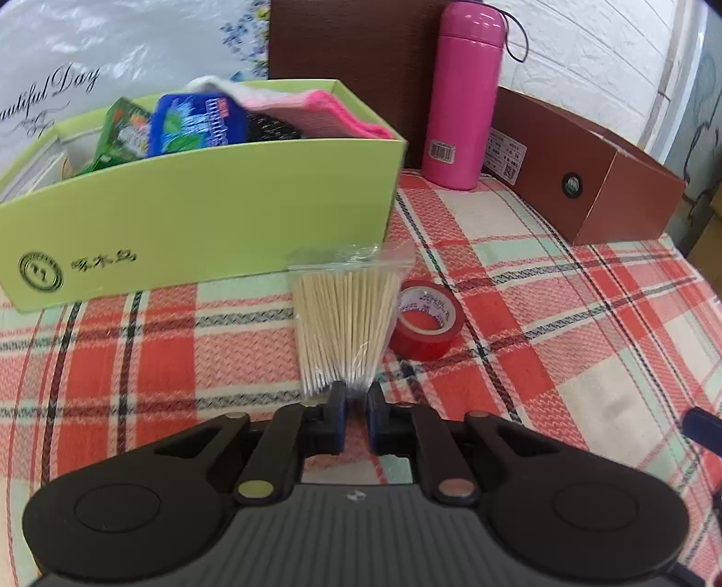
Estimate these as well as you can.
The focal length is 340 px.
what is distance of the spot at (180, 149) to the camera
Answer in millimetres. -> 139 millimetres
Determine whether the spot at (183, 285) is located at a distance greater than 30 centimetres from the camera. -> no
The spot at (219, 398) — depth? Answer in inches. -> 5.9 inches
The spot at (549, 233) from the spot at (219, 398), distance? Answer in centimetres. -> 31.5 centimetres
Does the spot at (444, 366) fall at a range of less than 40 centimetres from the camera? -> yes
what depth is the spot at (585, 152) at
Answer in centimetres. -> 24.5 centimetres
